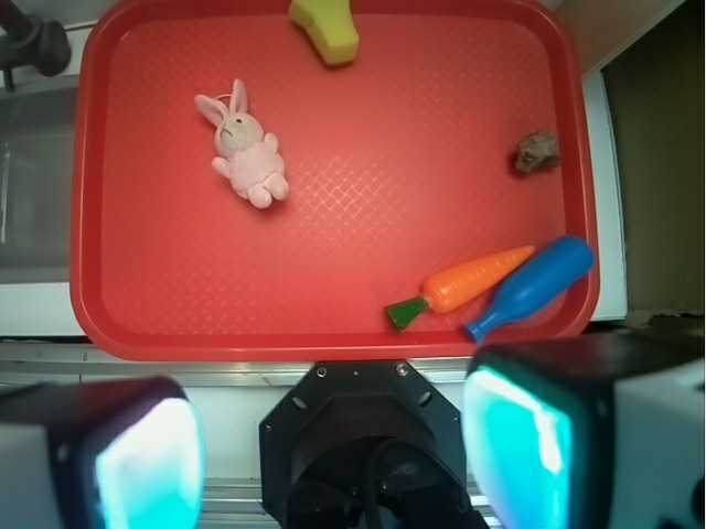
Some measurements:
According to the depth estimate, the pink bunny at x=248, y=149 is twenty-six centimetres from the camera.
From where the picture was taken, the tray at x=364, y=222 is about twenty-nine centimetres away.
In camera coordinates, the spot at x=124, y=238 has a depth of twenty-nine centimetres.
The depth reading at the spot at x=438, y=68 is thirty centimetres.
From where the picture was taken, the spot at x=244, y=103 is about twenty-eight centimetres away.
